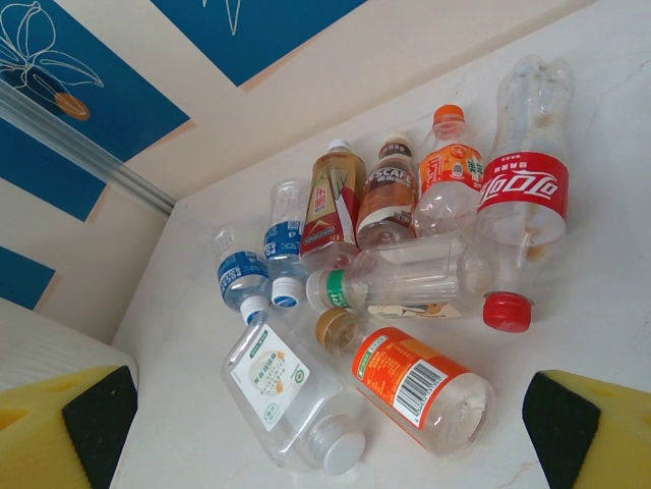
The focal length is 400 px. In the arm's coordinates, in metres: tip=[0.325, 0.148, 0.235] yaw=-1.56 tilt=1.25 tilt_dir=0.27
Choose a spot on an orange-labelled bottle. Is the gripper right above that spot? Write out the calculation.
Orange-labelled bottle: at (417, 383)
Where the gripper would land: below the picture
Error right in the picture ≈ -0.050 m
Error up in the picture ≈ 0.063 m
Picture right, in the arm's axes = (cos(yaw), sin(yaw)) = (cos(-1.56), sin(-1.56)) = (0.011, -1.000)
Picture up, in the arm's axes = (-sin(yaw), cos(yaw)) = (1.000, 0.011)
Move = error right · picture right + error up · picture up = -0.050 · (0.011, -1.000) + 0.063 · (1.000, 0.011) = (0.062, 0.051) m
Target = tip + move = (0.325, 0.148) + (0.062, 0.051) = (0.387, 0.199) m
Length of the move = √(0.062² + 0.051²) = 0.080 m
Lined up (within 0.02 m)? 0.080 ≥ 0.02, so no
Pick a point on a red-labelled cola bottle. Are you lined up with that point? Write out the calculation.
Red-labelled cola bottle: at (524, 187)
Where the gripper would land: below the picture
Error right in the picture ≈ 0.052 m
Error up in the picture ≈ 0.180 m
Picture right, in the arm's axes = (cos(yaw), sin(yaw)) = (cos(-1.56), sin(-1.56)) = (0.011, -1.000)
Picture up, in the arm's axes = (-sin(yaw), cos(yaw)) = (1.000, 0.011)
Move = error right · picture right + error up · picture up = 0.052 · (0.011, -1.000) + 0.180 · (1.000, 0.011) = (0.181, -0.050) m
Target = tip + move = (0.325, 0.148) + (0.181, -0.050) = (0.506, 0.098) m
Length of the move = √(0.181² + (-0.050)²) = 0.188 m
Lined up (within 0.02 m)? 0.188 ≥ 0.02, so no
